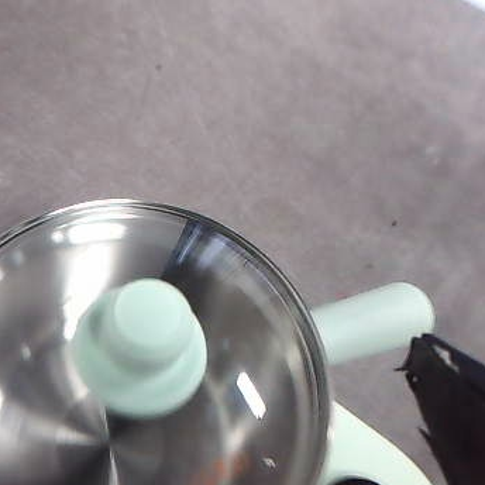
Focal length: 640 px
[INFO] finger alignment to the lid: 4.8 cm to the left, 9.4 cm down.
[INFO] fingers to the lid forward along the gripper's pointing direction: 7.8 cm.
